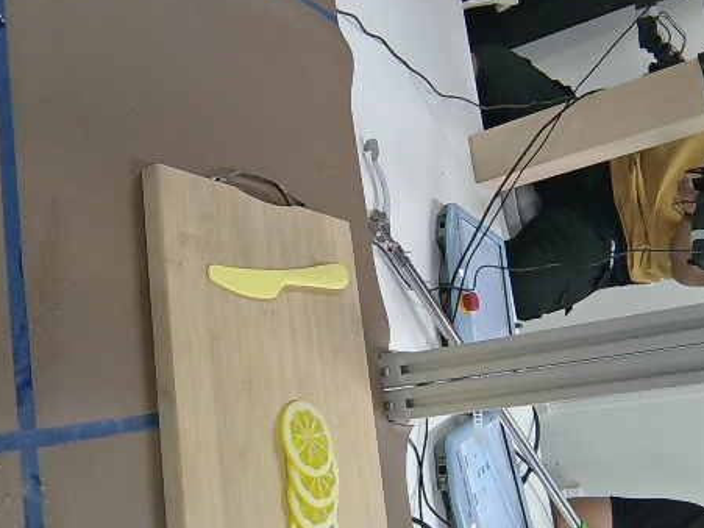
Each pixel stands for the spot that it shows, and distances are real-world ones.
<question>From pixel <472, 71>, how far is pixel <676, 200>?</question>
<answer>53.1 centimeters</answer>
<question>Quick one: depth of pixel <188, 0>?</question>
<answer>58.5 centimeters</answer>
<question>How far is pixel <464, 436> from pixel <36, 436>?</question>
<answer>70.9 centimeters</answer>
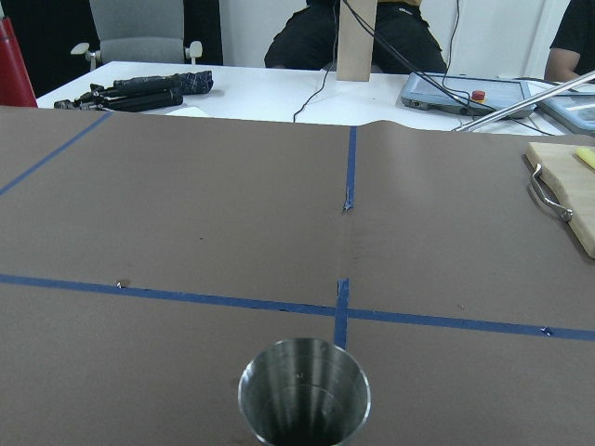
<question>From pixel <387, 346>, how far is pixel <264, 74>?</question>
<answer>109.3 centimeters</answer>
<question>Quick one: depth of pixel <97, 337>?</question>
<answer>32.5 centimeters</answer>
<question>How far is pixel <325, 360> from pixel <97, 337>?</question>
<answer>22.6 centimeters</answer>
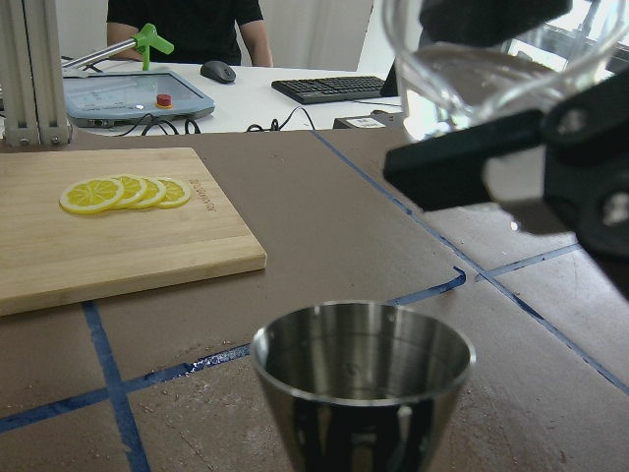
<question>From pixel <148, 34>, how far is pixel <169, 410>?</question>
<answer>103.1 centimeters</answer>
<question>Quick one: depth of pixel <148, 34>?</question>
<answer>108.8 centimeters</answer>
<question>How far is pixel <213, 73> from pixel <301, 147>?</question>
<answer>63.9 centimeters</answer>
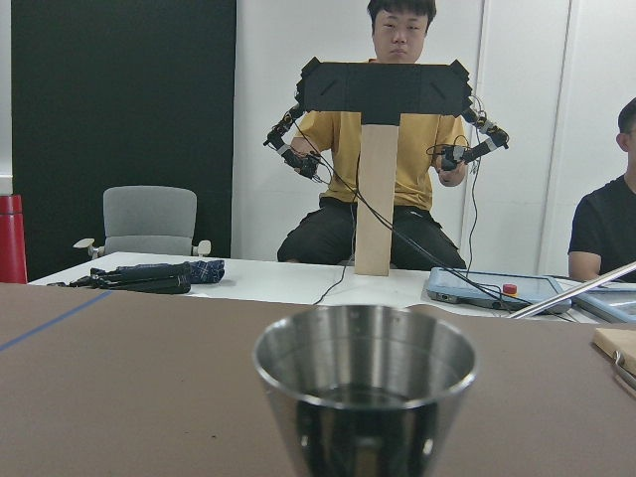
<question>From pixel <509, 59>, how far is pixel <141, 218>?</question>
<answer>199.2 centimeters</answer>
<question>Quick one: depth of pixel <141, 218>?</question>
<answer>224.4 centimeters</answer>
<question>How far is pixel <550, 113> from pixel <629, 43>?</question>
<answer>49.5 centimeters</answer>
